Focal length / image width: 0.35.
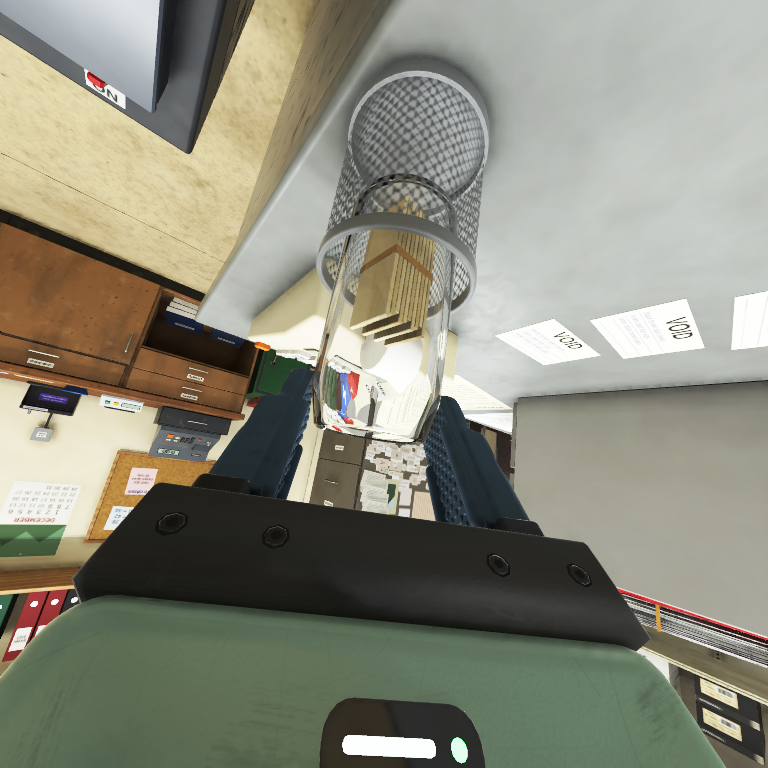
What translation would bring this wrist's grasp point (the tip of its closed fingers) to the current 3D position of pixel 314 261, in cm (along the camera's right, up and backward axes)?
(-6.5, 13.7, -16.0)

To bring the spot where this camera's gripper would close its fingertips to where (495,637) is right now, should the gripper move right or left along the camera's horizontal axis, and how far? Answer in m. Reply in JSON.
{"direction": "right", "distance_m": 0.024}

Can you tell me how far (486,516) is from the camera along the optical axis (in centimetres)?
8.5

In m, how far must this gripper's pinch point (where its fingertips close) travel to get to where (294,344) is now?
0.255

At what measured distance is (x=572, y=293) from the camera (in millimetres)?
298

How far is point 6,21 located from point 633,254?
58.1cm

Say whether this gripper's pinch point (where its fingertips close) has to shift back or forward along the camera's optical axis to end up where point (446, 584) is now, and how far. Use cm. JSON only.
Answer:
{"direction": "back", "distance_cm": 9.9}

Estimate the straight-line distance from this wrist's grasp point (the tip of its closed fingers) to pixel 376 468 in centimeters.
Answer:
154.3

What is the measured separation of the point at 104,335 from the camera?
5.522ft

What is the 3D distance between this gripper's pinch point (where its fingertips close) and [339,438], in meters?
1.696

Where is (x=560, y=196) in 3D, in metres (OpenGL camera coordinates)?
(0.117, 0.124, -0.203)

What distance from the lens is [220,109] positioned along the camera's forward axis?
0.902 meters

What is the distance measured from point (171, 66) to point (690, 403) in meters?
0.755

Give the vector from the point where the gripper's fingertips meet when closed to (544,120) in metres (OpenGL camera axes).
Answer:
(0.092, 0.152, -0.010)

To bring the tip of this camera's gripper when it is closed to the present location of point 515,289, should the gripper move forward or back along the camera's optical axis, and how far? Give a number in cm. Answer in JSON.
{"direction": "forward", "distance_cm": 15.2}

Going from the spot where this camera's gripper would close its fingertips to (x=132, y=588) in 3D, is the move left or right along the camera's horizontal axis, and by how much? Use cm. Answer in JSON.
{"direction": "left", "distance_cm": 3.0}

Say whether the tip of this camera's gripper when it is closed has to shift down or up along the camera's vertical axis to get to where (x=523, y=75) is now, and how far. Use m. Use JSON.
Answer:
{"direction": "up", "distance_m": 0.159}

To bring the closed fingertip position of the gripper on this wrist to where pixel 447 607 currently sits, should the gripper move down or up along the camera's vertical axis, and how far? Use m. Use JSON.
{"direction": "down", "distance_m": 0.026}

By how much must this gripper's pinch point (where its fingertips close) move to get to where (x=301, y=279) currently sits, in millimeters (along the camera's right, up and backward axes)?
(-85, 127, -186)

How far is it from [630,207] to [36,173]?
2056mm
